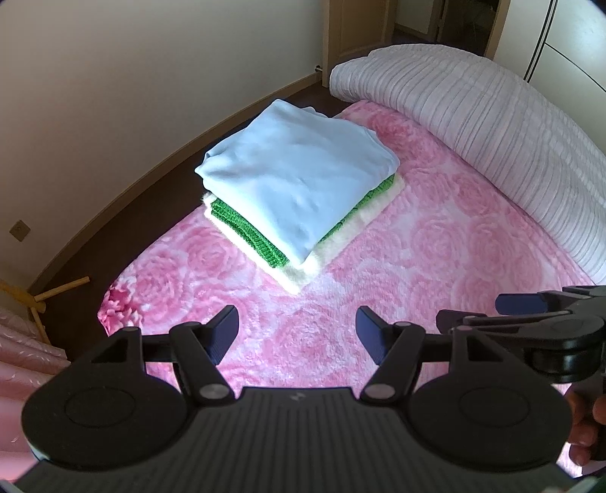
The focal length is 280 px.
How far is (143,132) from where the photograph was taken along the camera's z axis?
1237mm

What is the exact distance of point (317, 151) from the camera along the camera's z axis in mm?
444

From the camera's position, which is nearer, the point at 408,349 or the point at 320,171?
the point at 408,349

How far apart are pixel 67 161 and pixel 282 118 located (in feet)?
3.824

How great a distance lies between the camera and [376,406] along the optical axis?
0.185 feet

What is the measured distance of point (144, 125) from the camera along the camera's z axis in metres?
1.218

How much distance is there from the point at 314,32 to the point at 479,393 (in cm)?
228.1

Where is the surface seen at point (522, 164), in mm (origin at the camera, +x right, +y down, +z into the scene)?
(588, -214, 549)

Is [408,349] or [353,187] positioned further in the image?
[353,187]

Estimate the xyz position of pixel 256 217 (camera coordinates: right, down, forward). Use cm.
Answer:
(-6.1, -4.1, 40.1)

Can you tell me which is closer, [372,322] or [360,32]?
[372,322]

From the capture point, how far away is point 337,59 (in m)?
1.958

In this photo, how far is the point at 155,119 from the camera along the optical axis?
1.247 metres

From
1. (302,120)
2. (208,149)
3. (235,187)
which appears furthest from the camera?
(208,149)

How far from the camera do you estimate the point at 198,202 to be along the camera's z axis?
1425 mm

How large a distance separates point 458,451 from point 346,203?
1.300 ft

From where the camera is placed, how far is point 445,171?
0.647 metres

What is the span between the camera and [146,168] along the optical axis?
1.399 metres

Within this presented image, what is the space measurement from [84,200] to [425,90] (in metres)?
1.581

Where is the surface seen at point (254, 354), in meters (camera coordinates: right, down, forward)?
(-0.071, 0.172, 0.428)

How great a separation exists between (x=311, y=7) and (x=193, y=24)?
0.944m

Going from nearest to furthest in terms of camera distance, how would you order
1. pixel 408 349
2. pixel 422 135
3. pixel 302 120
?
pixel 408 349
pixel 302 120
pixel 422 135

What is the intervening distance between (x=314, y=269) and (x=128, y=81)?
125.1 cm
